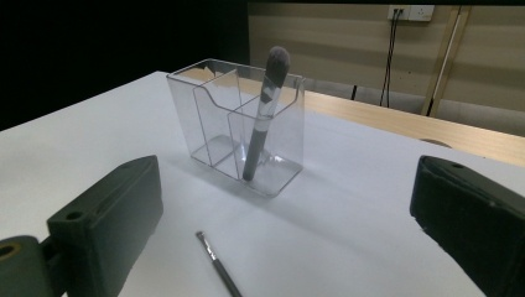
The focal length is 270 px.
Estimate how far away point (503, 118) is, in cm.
118.1
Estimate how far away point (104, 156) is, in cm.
33.7
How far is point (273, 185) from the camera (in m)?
0.25
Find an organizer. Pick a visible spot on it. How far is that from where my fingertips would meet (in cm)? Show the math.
Where the fingertips would meet: at (283, 163), depth ≈ 11.2 cm
Organizer: at (216, 86), depth ≈ 26.5 cm
Ahead = object depth − fingertip depth = 26.5 − 11.2 = 15.3 cm
Right of the fingertips ≈ -5.4 cm
Down from the fingertips ≈ -6.8 cm
Total distance = √(ahead² + right² + down²) = √(15.3² + (-5.4)² + (-6.8)²) = 17.6 cm
